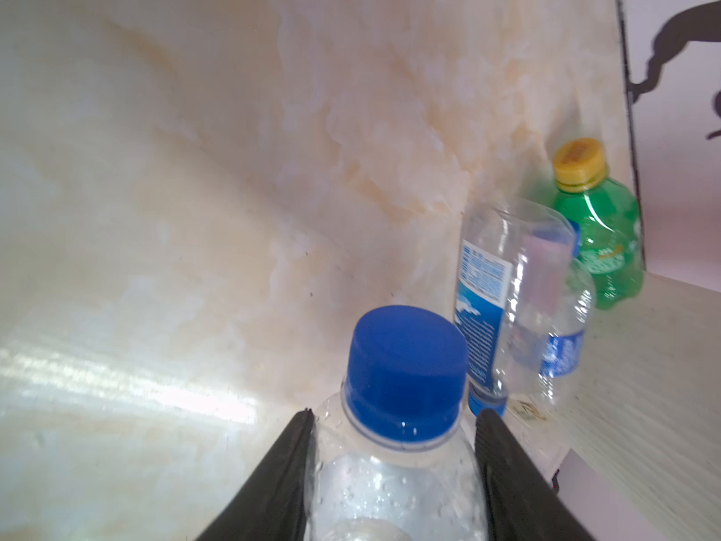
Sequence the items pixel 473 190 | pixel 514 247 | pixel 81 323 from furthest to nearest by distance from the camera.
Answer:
pixel 473 190 → pixel 514 247 → pixel 81 323

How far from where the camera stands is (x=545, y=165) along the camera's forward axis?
21.6cm

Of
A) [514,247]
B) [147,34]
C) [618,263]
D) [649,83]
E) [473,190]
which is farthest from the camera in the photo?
[649,83]

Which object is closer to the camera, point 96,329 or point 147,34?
point 147,34

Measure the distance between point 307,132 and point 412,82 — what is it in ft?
0.192

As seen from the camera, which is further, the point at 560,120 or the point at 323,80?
the point at 560,120

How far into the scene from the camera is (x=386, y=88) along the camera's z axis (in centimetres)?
13.8

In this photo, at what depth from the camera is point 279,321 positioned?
6.20 inches

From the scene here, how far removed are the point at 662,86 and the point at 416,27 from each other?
0.292 metres

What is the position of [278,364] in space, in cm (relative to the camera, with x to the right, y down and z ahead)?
(-4.2, 4.6, 16.7)

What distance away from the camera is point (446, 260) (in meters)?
0.206

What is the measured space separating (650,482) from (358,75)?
38.2 centimetres

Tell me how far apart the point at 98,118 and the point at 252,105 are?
4.5 centimetres

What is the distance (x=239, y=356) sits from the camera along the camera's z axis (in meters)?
0.154

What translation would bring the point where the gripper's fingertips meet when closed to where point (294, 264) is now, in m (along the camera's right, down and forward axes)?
(-0.041, -0.050, 0.054)

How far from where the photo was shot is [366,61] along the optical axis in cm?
13.0

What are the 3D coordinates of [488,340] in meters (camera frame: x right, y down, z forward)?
(0.086, 0.043, 0.194)

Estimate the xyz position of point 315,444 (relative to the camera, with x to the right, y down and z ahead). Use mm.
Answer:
(-12, 45, 87)

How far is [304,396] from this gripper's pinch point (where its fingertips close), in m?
0.100

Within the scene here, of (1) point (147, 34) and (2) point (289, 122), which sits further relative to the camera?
(2) point (289, 122)

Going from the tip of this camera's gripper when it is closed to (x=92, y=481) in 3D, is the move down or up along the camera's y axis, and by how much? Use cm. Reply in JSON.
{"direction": "down", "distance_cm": 3.6}

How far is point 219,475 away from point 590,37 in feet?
1.146

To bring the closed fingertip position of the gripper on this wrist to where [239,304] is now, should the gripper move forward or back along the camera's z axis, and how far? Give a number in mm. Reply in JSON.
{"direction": "forward", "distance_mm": 49}

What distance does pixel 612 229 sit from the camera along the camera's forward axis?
0.197 metres

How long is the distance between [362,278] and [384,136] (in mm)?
72

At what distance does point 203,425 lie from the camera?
0.524 feet

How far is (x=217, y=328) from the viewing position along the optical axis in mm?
144
